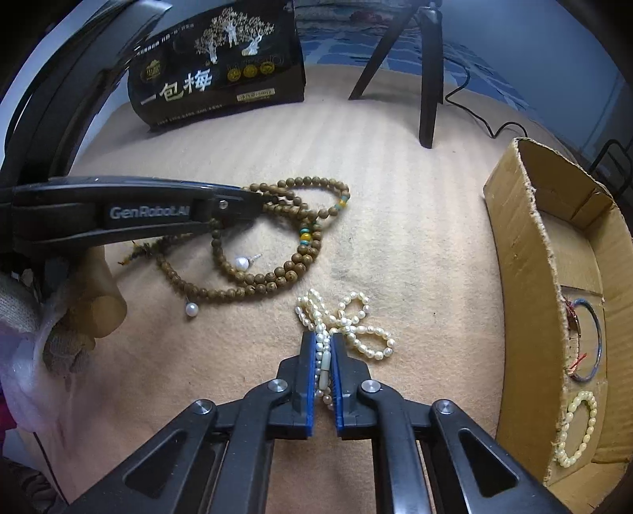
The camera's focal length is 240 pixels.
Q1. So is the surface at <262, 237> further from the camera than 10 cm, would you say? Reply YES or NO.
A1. YES.

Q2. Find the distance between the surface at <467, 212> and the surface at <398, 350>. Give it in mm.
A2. 120 mm.

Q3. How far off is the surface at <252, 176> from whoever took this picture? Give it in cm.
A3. 19 cm.

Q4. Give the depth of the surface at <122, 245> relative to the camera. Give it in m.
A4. 0.17 m.

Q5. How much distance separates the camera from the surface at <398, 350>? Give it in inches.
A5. 5 in.

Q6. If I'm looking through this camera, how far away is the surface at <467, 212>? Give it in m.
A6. 0.16 m.

